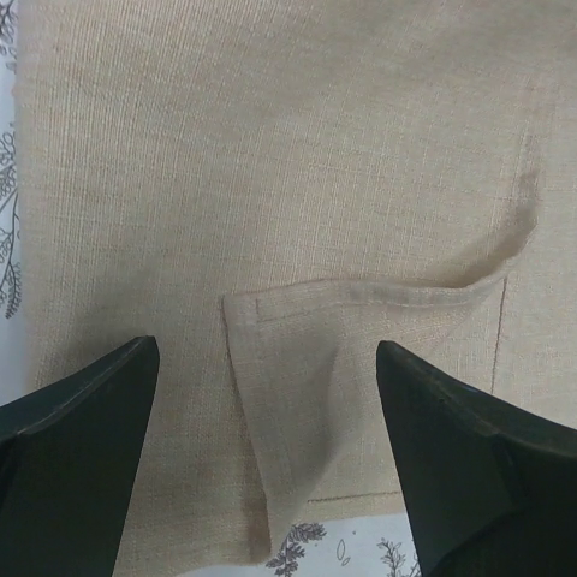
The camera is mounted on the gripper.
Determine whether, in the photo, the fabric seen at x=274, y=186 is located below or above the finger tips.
The fabric seen at x=274, y=186 appears above the finger tips in the photo.
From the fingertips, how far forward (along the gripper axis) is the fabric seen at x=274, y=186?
The fabric seen at x=274, y=186: 5 centimeters.
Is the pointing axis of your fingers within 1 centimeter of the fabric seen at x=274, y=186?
no
